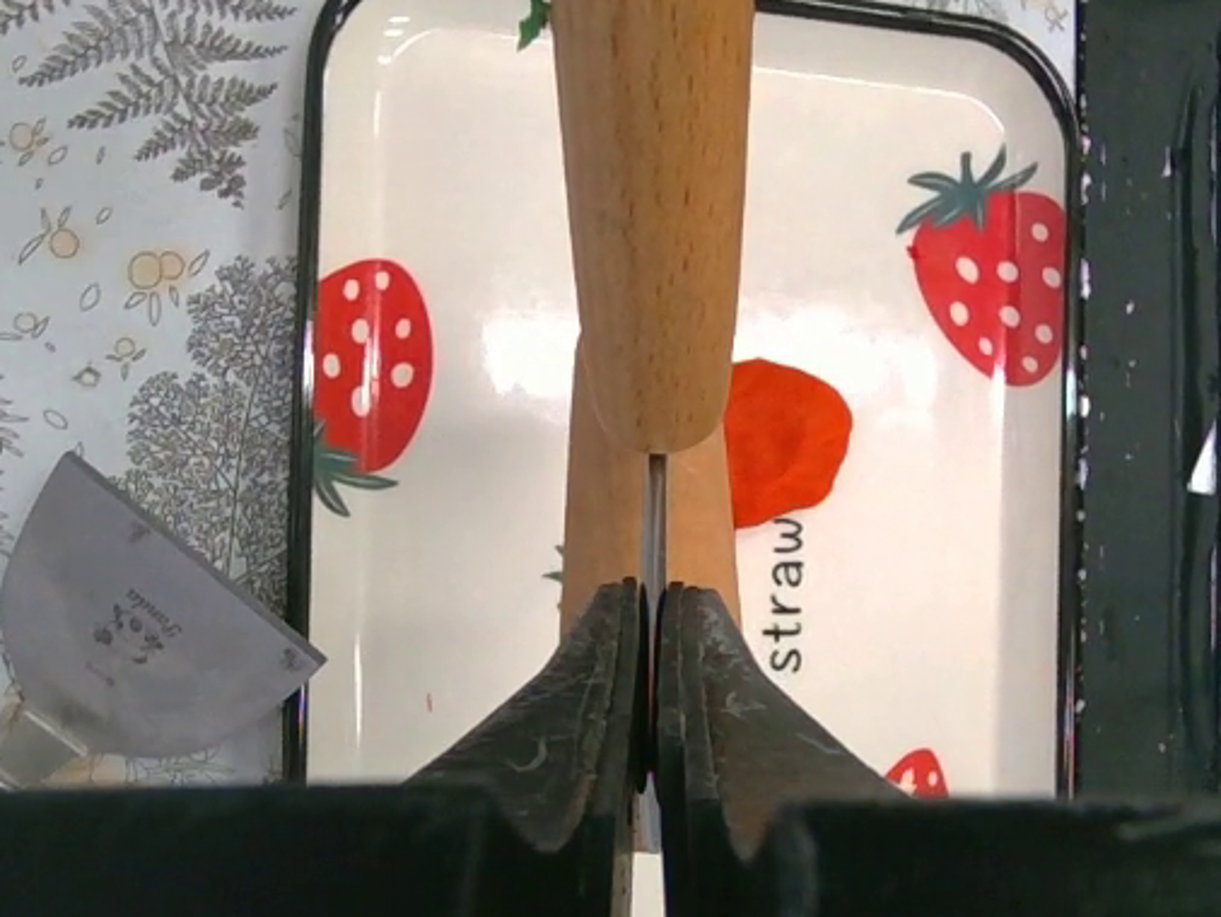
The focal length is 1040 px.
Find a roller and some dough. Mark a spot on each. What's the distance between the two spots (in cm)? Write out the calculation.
Roller: at (655, 133), depth ≈ 11.8 cm
Dough: at (787, 435), depth ≈ 35.5 cm
Difference across the image ≈ 4.6 cm
Depth difference = 35.5 − 11.8 = 23.7 cm
Total distance = √(difference across the image² + depth difference²) = √(4.6² + 23.7²) = 24.1 cm
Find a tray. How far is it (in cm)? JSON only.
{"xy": [450, 182], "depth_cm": 33.6}
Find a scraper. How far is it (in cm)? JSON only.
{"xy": [136, 628], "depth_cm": 29.7}
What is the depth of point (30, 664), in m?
0.305
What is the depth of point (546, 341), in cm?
34.3
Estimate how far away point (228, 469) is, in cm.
32.3
